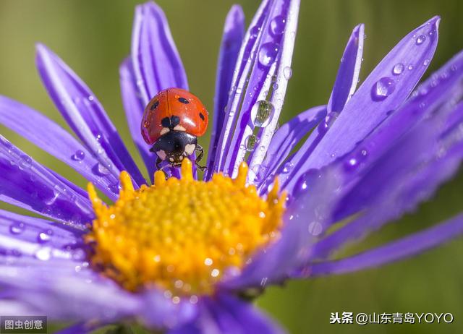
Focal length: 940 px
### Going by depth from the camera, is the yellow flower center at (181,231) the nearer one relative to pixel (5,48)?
yep

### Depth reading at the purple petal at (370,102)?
around 8.2 cm

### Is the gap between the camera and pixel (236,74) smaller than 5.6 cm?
nope

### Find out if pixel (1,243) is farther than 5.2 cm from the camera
yep

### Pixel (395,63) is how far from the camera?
around 8.3 cm

